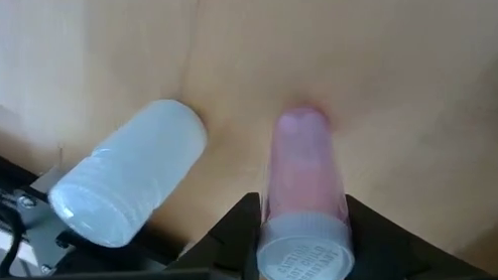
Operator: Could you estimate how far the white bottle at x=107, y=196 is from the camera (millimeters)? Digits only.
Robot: 109
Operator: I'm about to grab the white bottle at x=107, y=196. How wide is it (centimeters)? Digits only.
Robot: 3.2
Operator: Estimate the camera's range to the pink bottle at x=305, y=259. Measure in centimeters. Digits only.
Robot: 8.1
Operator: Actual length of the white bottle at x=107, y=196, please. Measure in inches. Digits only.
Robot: 2.6
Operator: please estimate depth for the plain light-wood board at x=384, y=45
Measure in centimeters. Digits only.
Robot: 10.4
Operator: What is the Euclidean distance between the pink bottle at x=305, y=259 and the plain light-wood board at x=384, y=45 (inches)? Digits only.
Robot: 2.8
